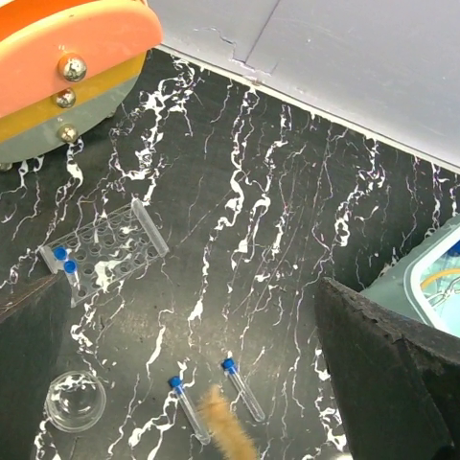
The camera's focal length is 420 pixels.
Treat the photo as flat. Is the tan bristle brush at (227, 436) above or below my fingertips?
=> below
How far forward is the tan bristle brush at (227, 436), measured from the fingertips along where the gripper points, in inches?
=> approx. 1.9 inches
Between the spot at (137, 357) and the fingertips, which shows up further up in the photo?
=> the fingertips
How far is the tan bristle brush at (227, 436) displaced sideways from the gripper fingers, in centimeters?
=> 4.1 centimeters to the right
